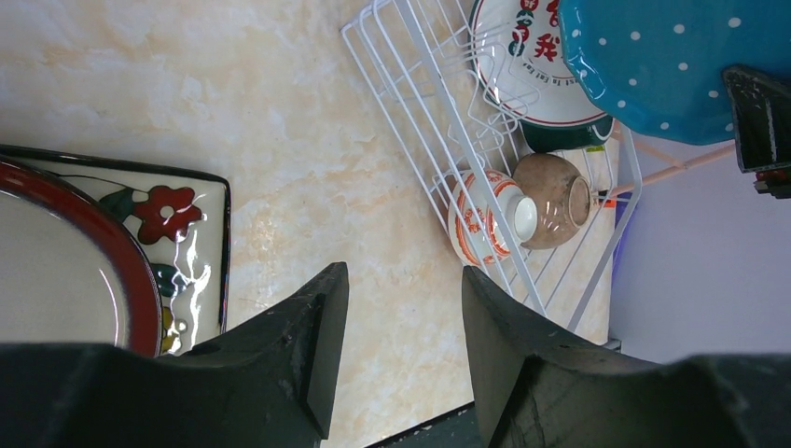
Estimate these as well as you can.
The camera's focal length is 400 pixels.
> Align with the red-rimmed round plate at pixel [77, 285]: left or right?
Left.
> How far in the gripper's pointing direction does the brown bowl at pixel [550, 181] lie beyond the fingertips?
271 mm.
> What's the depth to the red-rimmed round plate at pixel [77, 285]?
229 mm.
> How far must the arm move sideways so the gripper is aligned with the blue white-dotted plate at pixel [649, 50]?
Right by 212 mm.
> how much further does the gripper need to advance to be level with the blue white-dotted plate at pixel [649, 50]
253 mm.
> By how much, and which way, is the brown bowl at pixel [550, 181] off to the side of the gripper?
Right by 178 mm.
